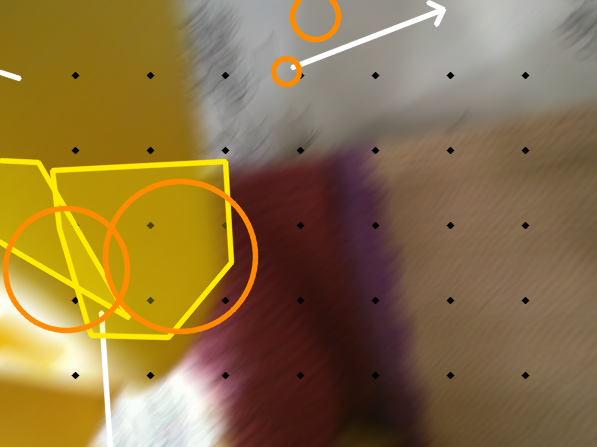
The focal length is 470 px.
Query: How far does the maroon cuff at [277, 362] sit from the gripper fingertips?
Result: 3.0 cm
